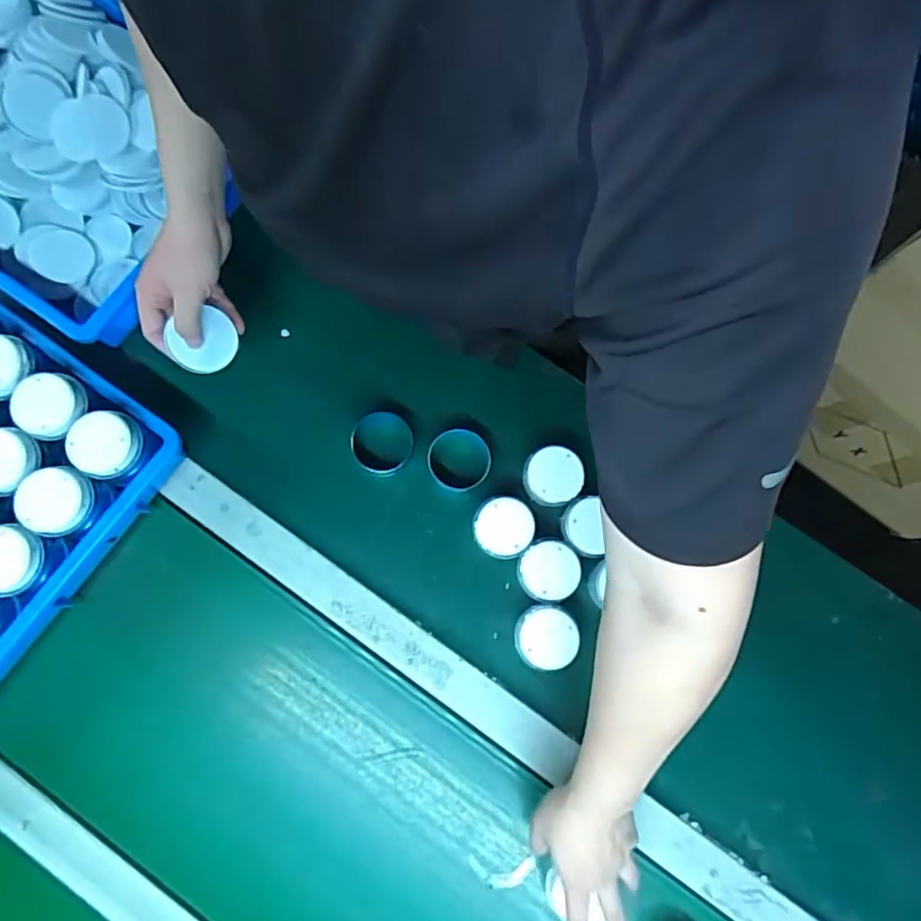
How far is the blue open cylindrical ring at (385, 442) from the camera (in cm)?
68.7
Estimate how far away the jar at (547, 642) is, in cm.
63.9
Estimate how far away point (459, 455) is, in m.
0.667
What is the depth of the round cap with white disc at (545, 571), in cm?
65.4
